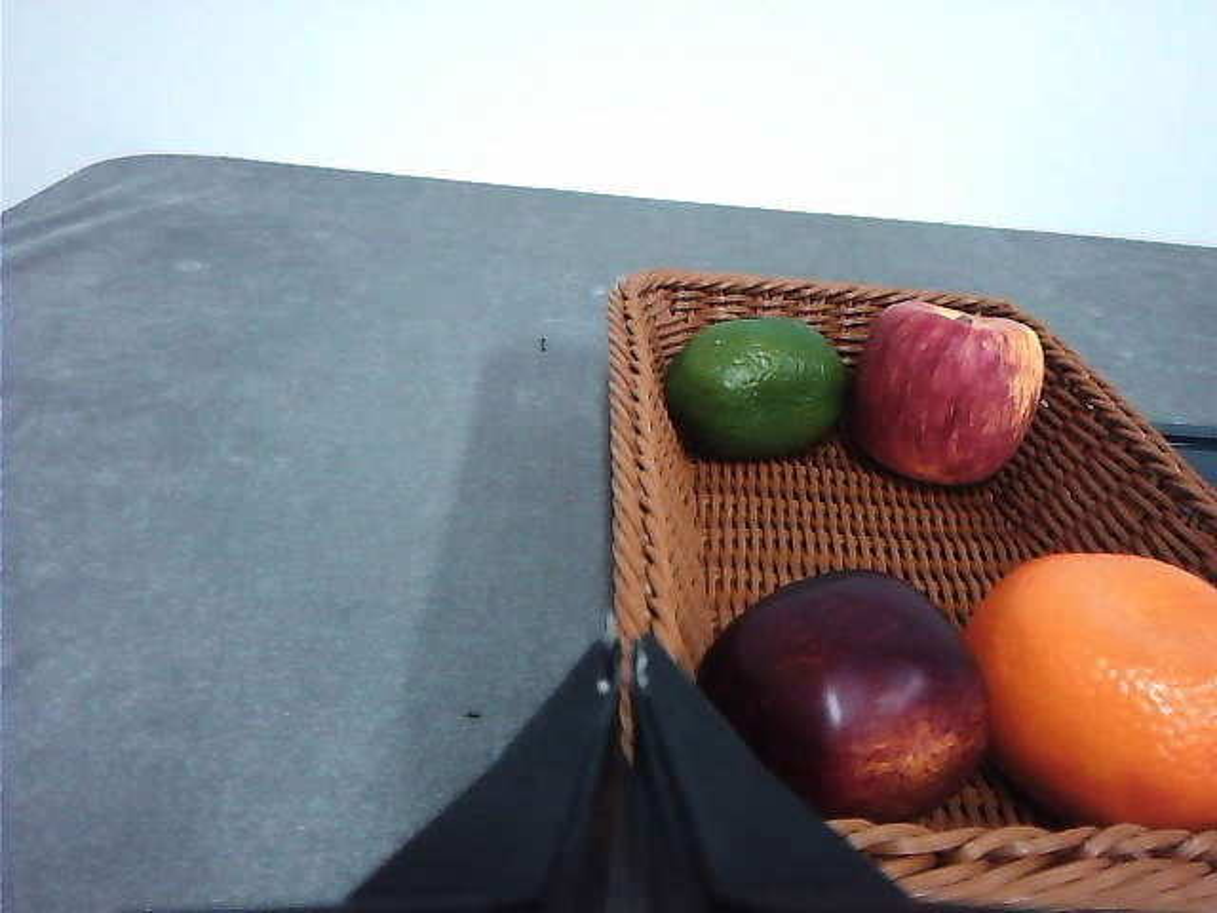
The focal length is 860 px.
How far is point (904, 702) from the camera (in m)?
0.192
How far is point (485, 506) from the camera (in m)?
0.342
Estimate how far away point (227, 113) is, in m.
0.662
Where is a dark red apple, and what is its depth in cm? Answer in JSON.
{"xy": [852, 687], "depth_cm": 19.2}
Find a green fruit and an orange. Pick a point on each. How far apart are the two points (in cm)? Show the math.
Green fruit: at (757, 385), depth ≈ 33.7 cm
Orange: at (1105, 685), depth ≈ 20.5 cm
Offset in the image plane ≈ 10.3 cm
Depth offset = 33.7 - 20.5 = 13.2 cm
Straight-line distance = sqrt(offset in the image plane^2 + depth offset^2) = sqrt(10.3^2 + 13.2^2) = 16.7 cm
